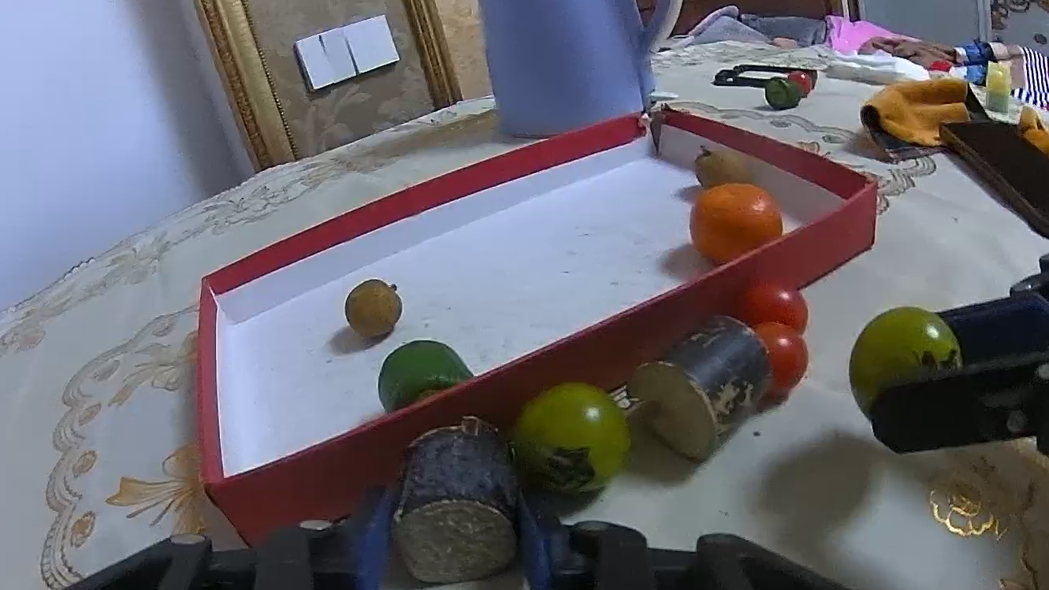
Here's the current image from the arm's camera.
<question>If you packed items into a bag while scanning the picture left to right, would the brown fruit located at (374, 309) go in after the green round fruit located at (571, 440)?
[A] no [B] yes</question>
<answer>A</answer>
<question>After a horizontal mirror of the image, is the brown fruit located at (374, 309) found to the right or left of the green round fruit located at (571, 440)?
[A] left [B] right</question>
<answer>B</answer>
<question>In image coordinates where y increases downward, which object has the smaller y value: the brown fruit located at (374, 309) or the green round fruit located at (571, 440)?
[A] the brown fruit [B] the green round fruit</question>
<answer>A</answer>
